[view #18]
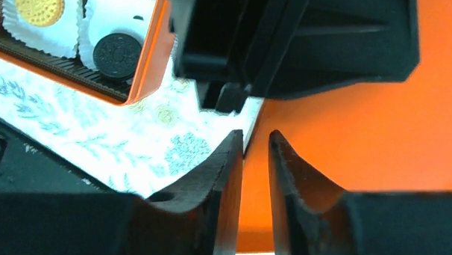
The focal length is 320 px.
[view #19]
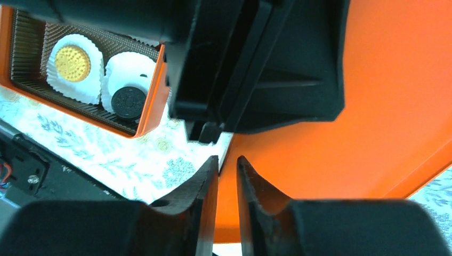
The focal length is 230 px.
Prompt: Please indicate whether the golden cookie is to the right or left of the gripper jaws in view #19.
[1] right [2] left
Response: 2

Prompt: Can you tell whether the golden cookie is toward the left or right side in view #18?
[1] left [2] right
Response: 1

